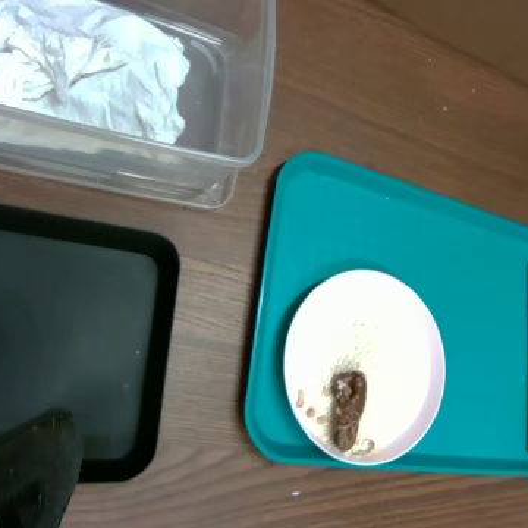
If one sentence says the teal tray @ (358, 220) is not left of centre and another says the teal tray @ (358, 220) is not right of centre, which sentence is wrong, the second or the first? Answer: the second
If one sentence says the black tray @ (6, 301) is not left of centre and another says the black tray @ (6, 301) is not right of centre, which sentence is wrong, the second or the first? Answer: the first
